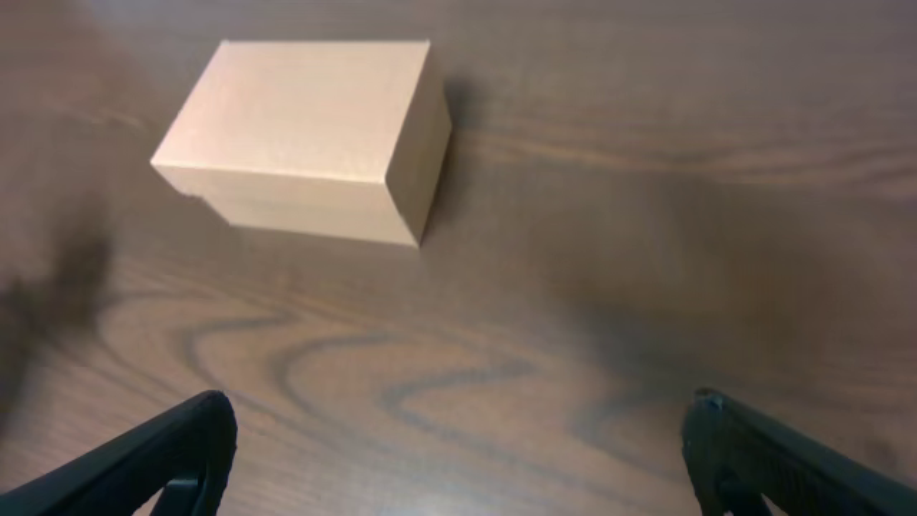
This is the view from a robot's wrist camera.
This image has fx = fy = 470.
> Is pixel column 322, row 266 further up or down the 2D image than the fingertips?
up
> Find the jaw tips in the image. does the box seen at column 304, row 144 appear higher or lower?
higher
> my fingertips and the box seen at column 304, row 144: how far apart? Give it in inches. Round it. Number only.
11
